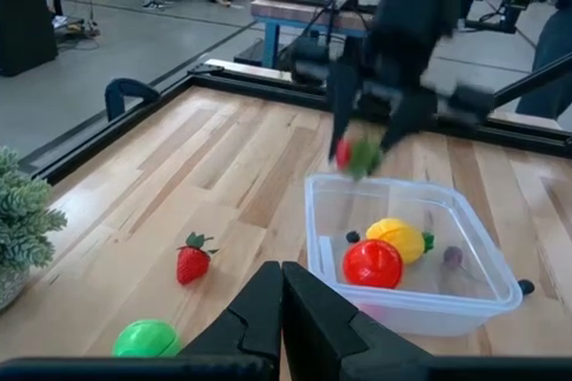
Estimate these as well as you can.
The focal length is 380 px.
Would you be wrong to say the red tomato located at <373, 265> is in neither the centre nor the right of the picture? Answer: Yes.
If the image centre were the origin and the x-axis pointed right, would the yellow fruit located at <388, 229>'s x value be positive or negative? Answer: Positive.
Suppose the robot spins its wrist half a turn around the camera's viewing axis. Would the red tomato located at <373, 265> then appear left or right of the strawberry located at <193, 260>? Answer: Left.
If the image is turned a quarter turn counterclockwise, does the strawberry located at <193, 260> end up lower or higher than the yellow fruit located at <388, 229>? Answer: Lower.
